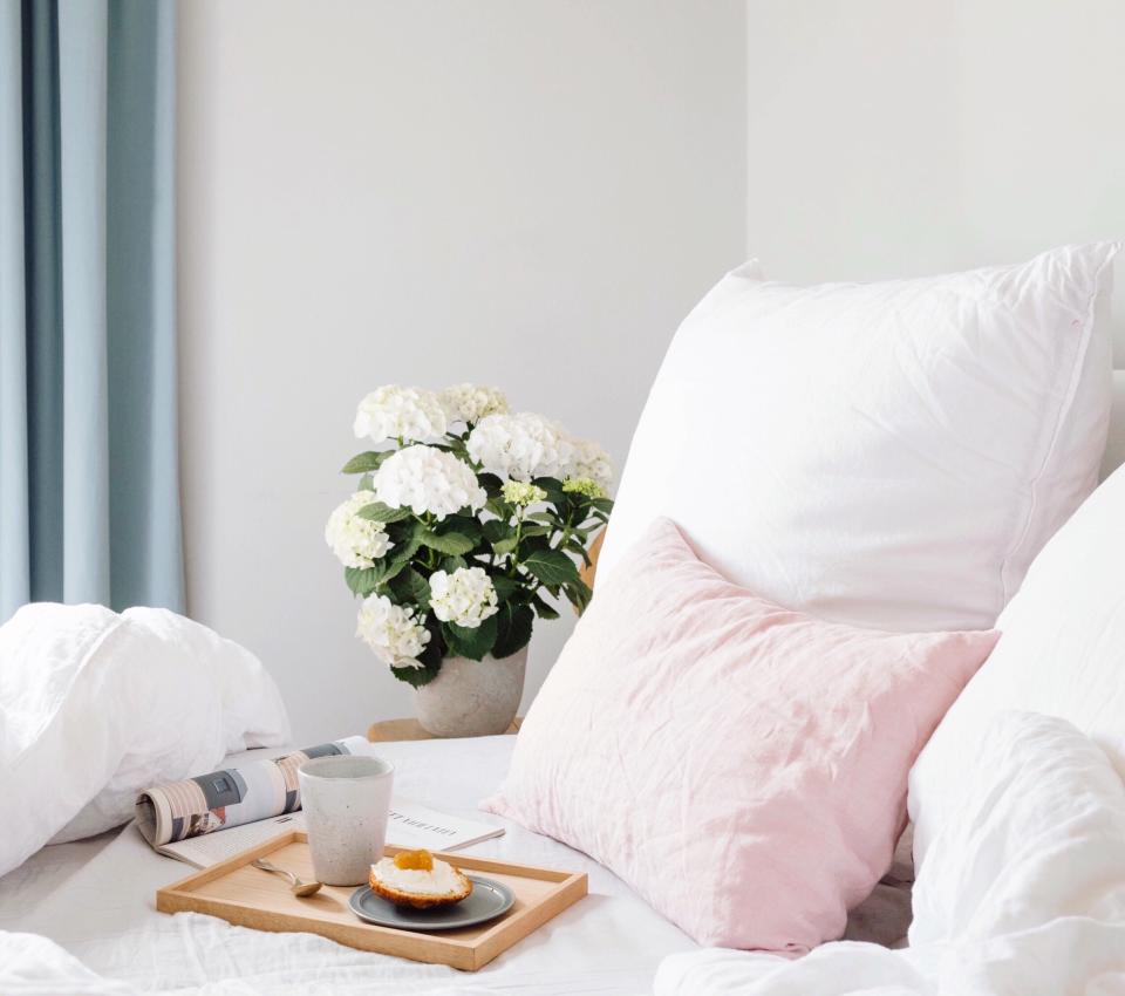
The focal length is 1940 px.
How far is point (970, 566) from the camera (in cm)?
185.4
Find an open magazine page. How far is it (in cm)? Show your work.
Pixel: (274, 811)
Opposite edges: (137, 807), (503, 829)
Apparent size = √((503 − 137)² + (829 − 807)²) = 367 px
True size ≈ 36.5 cm
Distance from the camera = focal length × true size / apparent size = 1940 × 36.5 / 367 = 192.9 cm
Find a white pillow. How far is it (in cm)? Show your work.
Pixel: (880, 436)
Opposite edges: (616, 503), (1109, 380)
Apparent size = √((1109 − 616)² + (503 − 380)²) = 508 px
True size ≈ 49.9 cm
Distance from the camera = focal length × true size / apparent size = 1940 × 49.9 / 508 = 190.6 cm
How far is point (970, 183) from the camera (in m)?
2.385
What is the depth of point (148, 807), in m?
1.924
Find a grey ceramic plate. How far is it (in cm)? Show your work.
Pixel: (440, 915)
Opposite edges: (355, 914), (515, 901)
Apparent size = √((515 − 355)² + (914 − 901)²) = 161 px
True size ≈ 13.7 cm
Distance from the camera = focal length × true size / apparent size = 1940 × 13.7 / 161 = 165.1 cm
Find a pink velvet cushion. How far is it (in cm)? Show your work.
Pixel: (730, 748)
Opposite edges: (526, 720), (906, 772)
Apparent size = √((906 − 526)² + (772 − 720)²) = 384 px
True size ≈ 33.7 cm
Distance from the camera = focal length × true size / apparent size = 1940 × 33.7 / 384 = 170.3 cm
